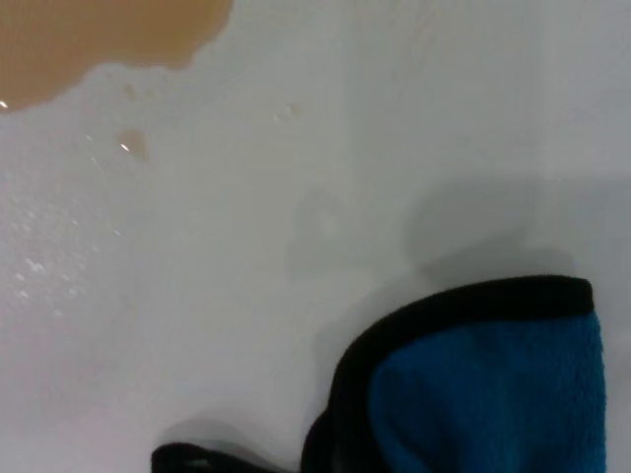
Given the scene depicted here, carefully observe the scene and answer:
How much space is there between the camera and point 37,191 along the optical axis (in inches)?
8.15

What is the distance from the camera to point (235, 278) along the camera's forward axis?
0.214 meters

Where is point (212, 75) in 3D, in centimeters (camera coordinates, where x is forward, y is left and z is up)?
(20.3, 3.7, 5.5)

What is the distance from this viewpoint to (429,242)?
0.707 feet

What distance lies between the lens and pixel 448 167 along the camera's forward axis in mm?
212

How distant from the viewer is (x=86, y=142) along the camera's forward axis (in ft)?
0.672

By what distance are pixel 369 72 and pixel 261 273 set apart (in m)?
0.080

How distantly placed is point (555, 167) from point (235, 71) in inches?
4.63

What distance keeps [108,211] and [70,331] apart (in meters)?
0.046

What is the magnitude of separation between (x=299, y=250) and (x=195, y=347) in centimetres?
5.2

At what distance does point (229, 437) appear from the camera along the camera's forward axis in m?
0.224

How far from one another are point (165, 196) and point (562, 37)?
14.9 centimetres

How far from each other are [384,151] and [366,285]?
49 millimetres

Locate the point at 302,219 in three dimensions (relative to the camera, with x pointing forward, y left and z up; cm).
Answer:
(21.2, 0.7, 0.7)

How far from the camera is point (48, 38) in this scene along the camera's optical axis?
0.198m

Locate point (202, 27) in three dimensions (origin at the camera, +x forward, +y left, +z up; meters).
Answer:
(0.200, 0.040, 0.070)

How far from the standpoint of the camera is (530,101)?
0.211 m

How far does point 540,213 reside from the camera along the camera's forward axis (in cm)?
21.7
